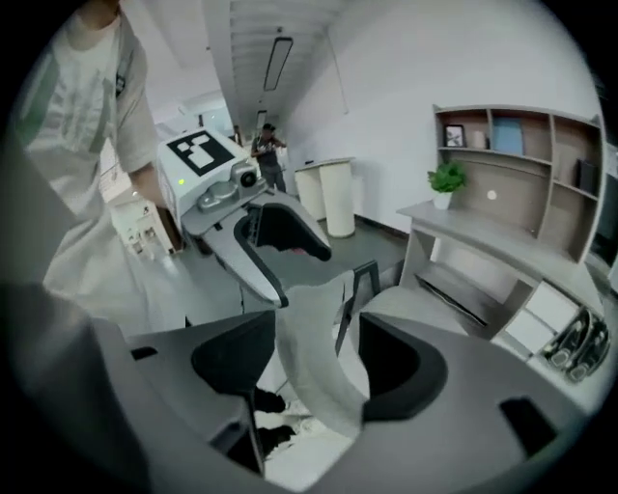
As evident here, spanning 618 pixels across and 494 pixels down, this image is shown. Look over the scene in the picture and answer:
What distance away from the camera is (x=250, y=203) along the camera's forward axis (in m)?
0.141

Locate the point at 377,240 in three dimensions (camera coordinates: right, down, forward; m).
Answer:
(0.593, -0.025, 1.300)

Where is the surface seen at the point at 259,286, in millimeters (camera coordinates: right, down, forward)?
(-41, 32, 104)

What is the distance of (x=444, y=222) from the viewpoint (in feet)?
1.628

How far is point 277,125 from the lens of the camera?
3856mm

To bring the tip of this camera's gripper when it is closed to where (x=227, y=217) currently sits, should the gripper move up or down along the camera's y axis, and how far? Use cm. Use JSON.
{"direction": "up", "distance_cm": 7.7}

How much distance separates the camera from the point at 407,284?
898 mm

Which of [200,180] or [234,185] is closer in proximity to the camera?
[200,180]

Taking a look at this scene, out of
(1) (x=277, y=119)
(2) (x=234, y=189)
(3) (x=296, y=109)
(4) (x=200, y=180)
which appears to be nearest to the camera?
(4) (x=200, y=180)

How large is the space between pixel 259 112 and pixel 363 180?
10.033 feet

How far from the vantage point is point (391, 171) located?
108.9 centimetres

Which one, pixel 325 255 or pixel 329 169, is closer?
pixel 325 255

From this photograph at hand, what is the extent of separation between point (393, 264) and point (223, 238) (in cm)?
111.9

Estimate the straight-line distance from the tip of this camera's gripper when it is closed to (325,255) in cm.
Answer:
5.4

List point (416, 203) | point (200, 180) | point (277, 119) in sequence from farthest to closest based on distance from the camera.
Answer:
point (277, 119), point (416, 203), point (200, 180)

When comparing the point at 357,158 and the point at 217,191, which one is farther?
the point at 357,158

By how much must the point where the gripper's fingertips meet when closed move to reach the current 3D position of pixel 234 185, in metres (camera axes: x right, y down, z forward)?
(-0.070, -0.109, 0.018)

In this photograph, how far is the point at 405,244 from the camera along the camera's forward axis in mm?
1160

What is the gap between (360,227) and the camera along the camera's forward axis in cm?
159.7

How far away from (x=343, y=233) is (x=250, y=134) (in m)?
5.374

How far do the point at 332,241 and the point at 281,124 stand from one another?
161.46 inches

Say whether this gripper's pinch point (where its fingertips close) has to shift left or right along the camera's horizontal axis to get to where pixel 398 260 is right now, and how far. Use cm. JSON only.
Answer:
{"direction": "right", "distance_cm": 65.6}

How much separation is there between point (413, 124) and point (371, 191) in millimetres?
755

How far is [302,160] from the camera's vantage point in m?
2.880

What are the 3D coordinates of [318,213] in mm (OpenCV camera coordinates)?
(58, -406, 1950)

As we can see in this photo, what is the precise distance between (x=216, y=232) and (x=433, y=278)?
1106 millimetres

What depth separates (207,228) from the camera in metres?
0.107
